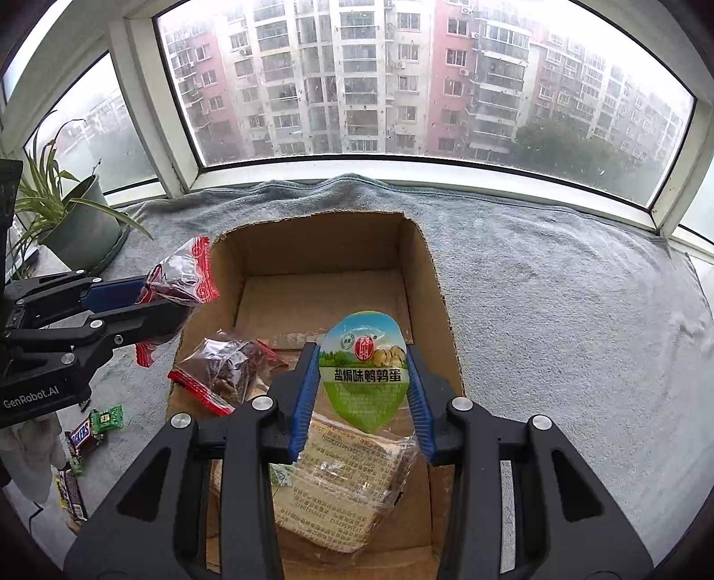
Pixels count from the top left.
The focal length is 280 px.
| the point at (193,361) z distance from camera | 152 mm |
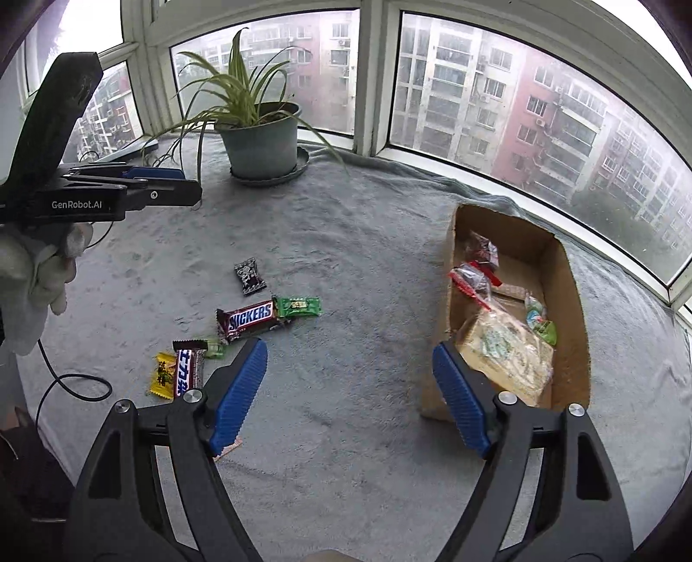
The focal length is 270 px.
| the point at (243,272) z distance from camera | 306 mm |
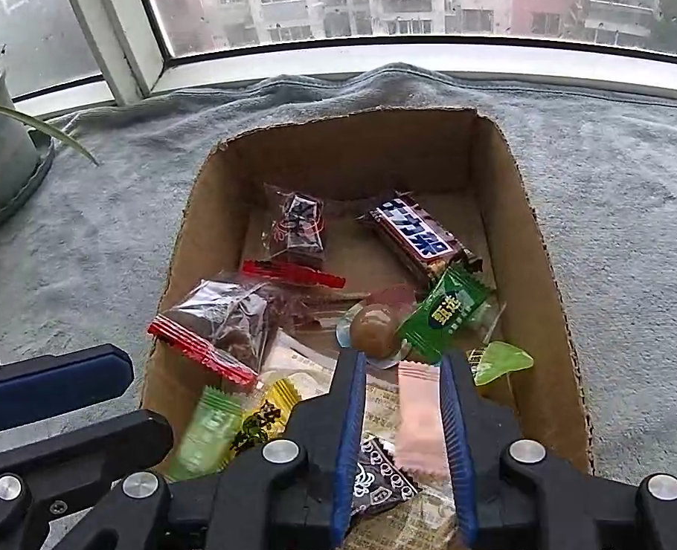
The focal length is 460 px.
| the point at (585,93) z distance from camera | 335 mm |
